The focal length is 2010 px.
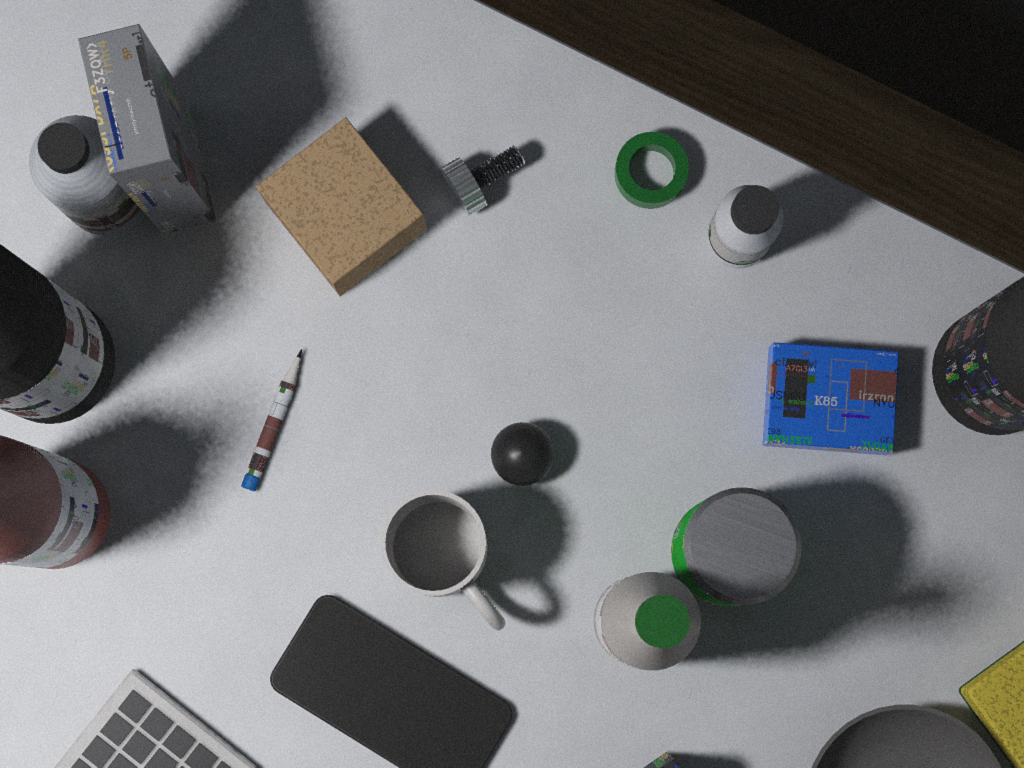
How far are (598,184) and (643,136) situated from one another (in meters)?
0.046

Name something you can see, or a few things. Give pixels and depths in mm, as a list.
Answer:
- bottle (80, 176): 1279 mm
- box (342, 206): 1341 mm

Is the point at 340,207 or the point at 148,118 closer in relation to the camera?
the point at 148,118

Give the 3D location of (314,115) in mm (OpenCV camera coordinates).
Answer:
(-138, -187, 1405)

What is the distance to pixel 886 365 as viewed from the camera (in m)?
1.357

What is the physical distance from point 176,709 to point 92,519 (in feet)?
0.462

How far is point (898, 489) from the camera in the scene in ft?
4.513

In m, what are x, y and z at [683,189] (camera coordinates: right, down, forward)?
(0.119, -0.135, 1.399)

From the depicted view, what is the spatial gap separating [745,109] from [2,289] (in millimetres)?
1321

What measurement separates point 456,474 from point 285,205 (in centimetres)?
21.6

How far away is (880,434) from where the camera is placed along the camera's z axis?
4.434 feet

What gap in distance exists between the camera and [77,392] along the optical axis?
1.316 meters

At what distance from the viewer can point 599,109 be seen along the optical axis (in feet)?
4.611

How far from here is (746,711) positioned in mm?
1358

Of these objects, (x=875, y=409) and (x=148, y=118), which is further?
(x=875, y=409)

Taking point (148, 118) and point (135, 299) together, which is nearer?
point (148, 118)

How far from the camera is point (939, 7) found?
201.1 centimetres

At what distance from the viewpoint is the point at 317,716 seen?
1.350m
